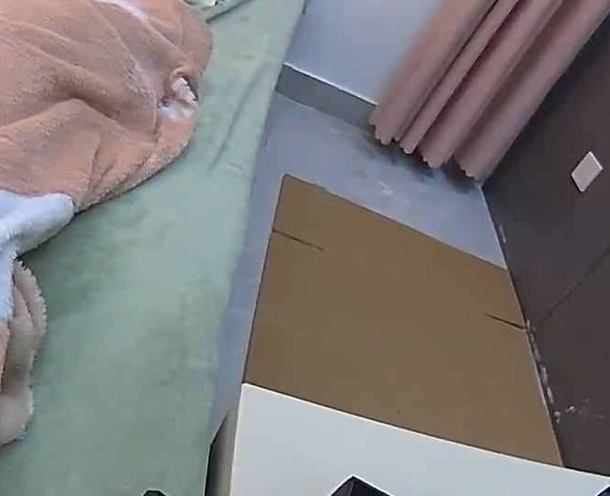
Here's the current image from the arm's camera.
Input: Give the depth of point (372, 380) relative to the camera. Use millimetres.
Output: 1033 mm.
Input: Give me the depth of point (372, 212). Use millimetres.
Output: 1477 mm.
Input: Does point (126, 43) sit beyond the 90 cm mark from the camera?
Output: Nope.
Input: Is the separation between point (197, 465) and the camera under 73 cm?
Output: Yep.
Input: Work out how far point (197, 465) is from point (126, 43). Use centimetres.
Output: 35.9 cm.
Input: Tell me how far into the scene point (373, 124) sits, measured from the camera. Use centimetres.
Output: 173.7 cm.
